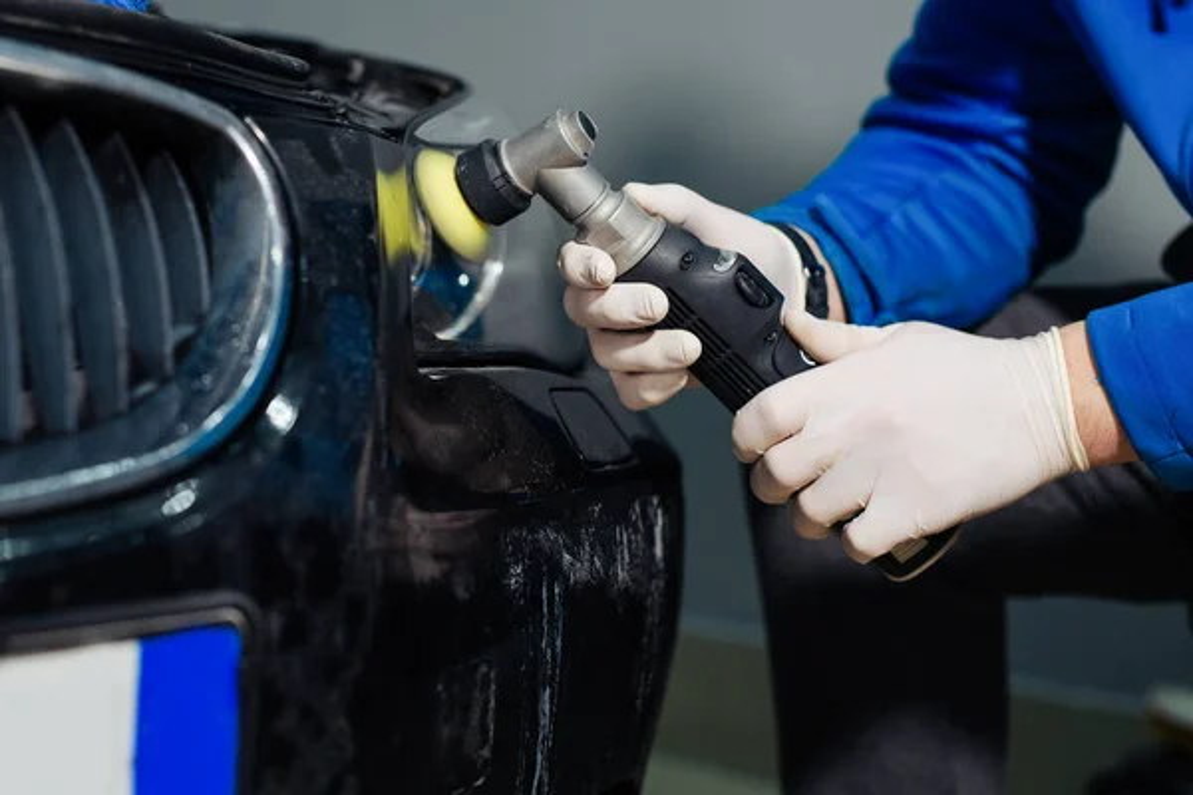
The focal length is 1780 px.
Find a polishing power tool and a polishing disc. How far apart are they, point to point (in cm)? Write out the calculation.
Polishing power tool: at (637, 257), depth ≈ 76.0 cm
Polishing disc: at (448, 205), depth ≈ 78.3 cm
Offset in the image plane ≈ 8.6 cm
Depth offset = 78.3 - 76.0 = 2.3 cm
Straight-line distance = sqrt(offset in the image plane^2 + depth offset^2) = sqrt(8.6^2 + 2.3^2) = 8.9 cm
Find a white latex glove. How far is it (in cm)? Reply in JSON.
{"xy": [909, 428], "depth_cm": 78.4}
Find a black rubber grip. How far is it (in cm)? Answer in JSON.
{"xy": [742, 340], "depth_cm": 76.9}
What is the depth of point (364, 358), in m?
0.647
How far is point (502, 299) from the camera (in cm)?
84.7
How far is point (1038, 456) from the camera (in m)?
0.799
